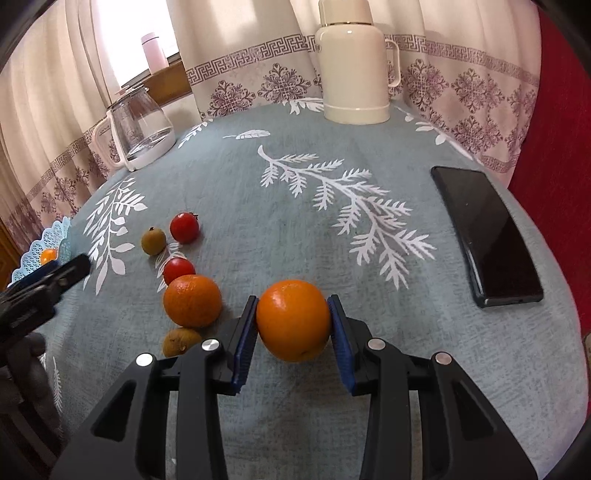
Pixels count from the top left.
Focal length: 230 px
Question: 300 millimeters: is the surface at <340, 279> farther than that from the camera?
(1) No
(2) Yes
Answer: 1

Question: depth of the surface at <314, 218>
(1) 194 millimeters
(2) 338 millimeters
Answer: 1

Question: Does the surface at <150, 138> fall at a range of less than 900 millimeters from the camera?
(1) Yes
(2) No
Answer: 1

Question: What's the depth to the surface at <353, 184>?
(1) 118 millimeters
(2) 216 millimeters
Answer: 2

